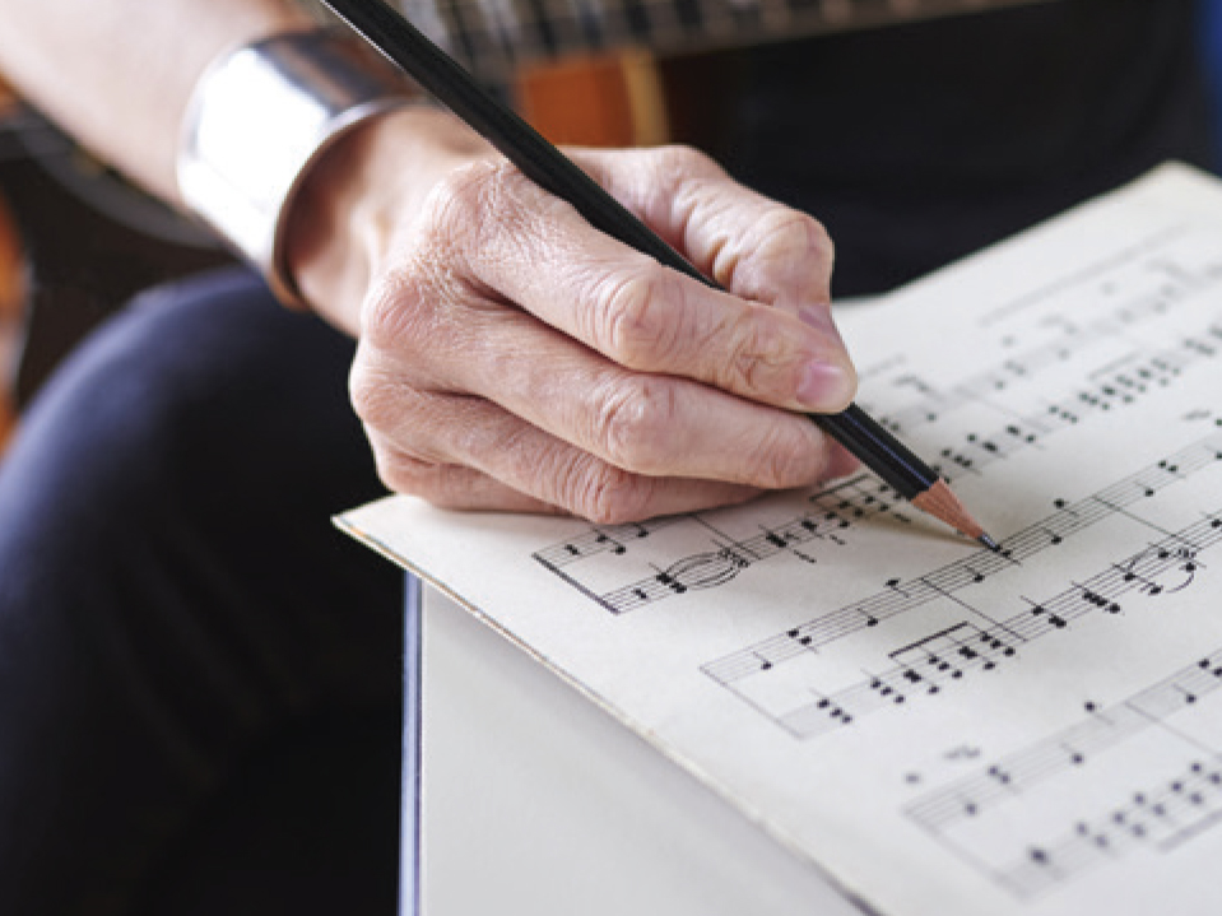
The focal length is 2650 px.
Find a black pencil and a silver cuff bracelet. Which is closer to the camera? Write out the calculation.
Black pencil: pixel (552, 168), depth ≈ 45.1 cm
Silver cuff bracelet: pixel (277, 133), depth ≈ 51.2 cm
Comparison: 45.1 < 51.2
Answer: black pencil
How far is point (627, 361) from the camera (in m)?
0.437
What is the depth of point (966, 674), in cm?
40.8
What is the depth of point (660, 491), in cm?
44.3
